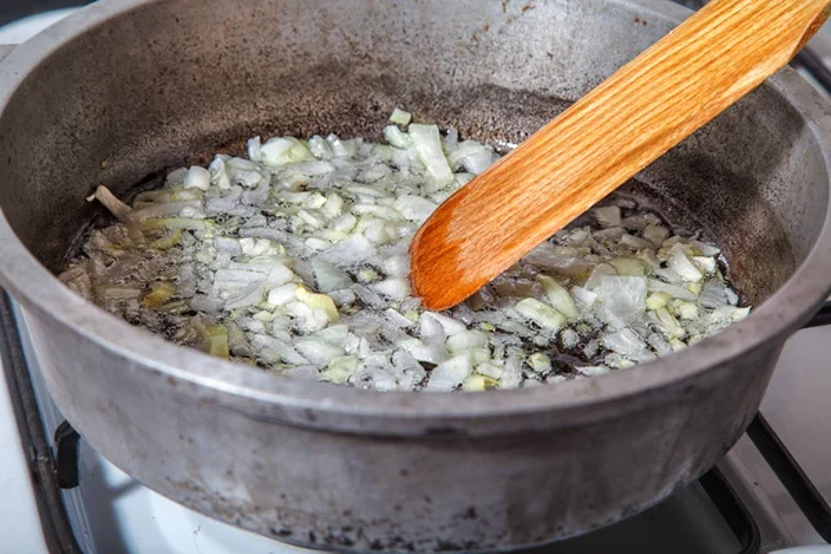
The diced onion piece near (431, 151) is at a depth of 44.8 cm.
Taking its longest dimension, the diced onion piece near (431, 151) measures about 2.1 cm.
